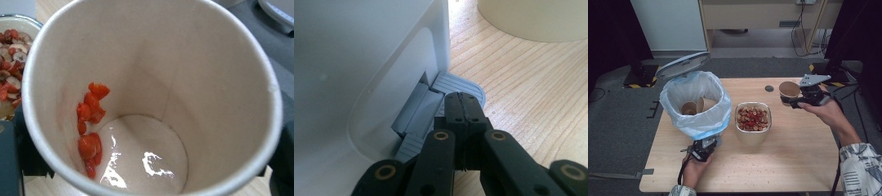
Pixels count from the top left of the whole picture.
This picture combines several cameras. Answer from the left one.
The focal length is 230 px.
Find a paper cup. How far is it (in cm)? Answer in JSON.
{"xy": [152, 89], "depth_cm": 16.2}
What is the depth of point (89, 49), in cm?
11.5
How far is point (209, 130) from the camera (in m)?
0.116
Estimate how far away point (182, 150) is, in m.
0.158
